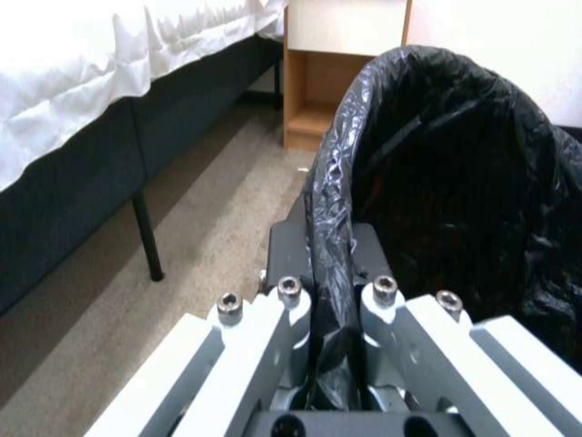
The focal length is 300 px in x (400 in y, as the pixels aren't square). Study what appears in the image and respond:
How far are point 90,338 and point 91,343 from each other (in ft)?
0.038

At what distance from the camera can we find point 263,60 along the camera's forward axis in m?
1.113

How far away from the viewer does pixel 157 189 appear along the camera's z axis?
94.5 centimetres

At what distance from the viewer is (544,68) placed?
1.152m

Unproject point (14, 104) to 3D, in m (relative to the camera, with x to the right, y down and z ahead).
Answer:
(-0.266, -0.082, 0.284)

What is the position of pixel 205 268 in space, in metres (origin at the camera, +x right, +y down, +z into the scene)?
(-0.203, 0.093, 0.713)

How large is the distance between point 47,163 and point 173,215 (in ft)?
1.556

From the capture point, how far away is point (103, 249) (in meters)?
0.748

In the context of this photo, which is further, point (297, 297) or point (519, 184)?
point (519, 184)

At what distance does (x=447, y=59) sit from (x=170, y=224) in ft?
2.580

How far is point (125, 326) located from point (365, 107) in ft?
2.078

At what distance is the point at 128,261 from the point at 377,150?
0.719 meters

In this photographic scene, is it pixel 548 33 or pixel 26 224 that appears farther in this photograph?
pixel 548 33

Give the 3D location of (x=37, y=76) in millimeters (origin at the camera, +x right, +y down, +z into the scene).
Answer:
(-258, -108, 301)

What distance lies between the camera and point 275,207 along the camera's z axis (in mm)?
891

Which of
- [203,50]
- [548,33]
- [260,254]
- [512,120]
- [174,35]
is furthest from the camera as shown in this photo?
[548,33]

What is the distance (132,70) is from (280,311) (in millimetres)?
449

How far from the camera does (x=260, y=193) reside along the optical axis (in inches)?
36.86

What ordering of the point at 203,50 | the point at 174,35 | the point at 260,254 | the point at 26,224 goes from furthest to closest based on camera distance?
1. the point at 260,254
2. the point at 203,50
3. the point at 174,35
4. the point at 26,224

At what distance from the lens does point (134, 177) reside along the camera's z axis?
0.550 metres

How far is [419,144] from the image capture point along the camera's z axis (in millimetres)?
185

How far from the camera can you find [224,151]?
1135mm

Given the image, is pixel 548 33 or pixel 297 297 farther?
pixel 548 33
